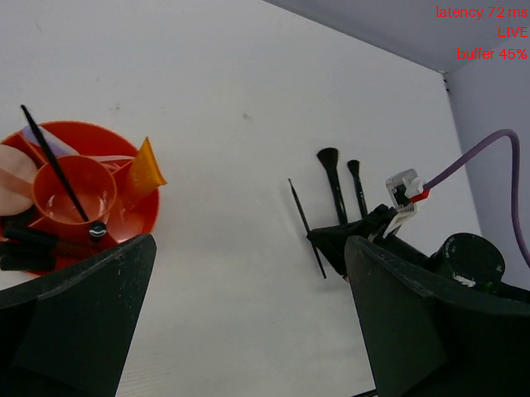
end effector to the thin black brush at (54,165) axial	4.1 inches
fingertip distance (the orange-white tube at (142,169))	7.1 inches
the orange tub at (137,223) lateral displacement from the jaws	left by 5.4 inches
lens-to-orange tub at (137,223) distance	14.4 inches
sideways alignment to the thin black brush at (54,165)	left by 6.4 inches
